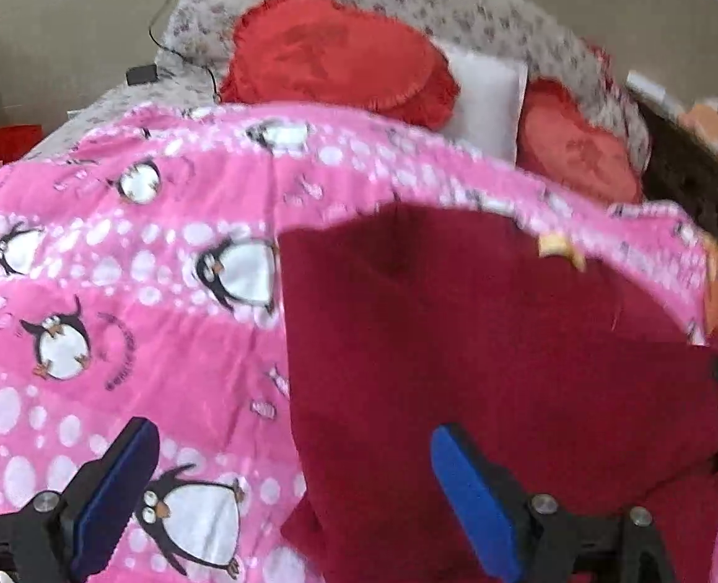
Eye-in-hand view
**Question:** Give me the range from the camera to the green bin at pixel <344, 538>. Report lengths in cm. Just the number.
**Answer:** No green bin visible.

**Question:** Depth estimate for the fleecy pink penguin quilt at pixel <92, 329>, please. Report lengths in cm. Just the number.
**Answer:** 16.6

